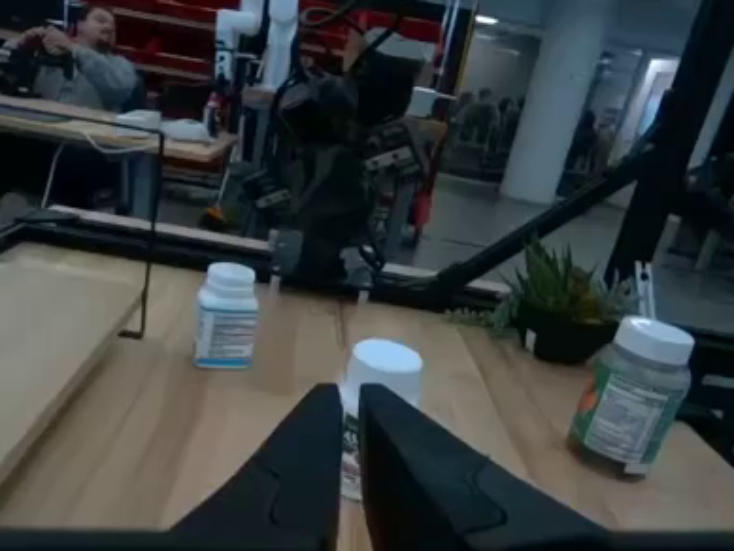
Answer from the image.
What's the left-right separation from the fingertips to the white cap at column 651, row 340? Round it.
About 24 cm to the right.
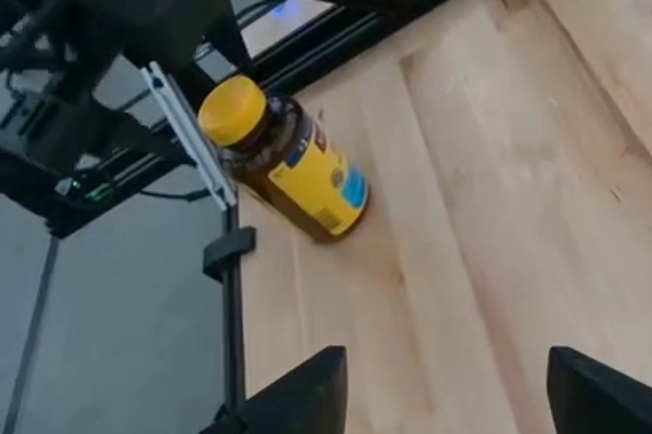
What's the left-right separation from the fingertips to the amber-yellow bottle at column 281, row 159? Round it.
About 9 cm to the left.
